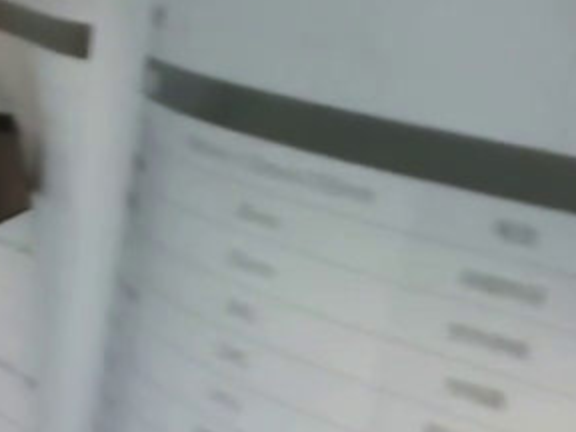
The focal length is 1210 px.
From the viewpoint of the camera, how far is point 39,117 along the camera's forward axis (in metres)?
0.287

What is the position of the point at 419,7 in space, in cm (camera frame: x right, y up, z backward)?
(2.1, 3.4, -20.1)

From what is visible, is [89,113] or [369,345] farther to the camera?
[89,113]

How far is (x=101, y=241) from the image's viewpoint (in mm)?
268

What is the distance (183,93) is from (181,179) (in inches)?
0.68

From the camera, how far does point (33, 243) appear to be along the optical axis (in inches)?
11.28

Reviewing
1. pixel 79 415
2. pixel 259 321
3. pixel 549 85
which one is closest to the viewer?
pixel 549 85

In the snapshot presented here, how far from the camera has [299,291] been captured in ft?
0.722

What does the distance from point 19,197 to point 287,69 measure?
3.53 inches

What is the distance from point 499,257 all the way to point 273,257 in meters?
0.049

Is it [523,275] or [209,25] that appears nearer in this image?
[523,275]

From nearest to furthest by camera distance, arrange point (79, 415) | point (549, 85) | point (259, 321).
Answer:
1. point (549, 85)
2. point (259, 321)
3. point (79, 415)

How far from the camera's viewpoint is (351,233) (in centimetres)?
21.2

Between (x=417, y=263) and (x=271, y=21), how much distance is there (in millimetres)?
57

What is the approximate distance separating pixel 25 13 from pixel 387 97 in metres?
0.119

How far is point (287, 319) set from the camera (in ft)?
0.730

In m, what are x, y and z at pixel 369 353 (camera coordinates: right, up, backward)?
(0.014, -0.024, -0.209)

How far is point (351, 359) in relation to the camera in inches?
8.33

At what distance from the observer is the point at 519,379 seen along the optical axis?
0.189 m

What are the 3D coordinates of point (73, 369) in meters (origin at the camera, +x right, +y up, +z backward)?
(-0.050, -0.036, -0.280)

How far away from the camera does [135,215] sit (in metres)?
0.256

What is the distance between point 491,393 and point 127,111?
107 millimetres
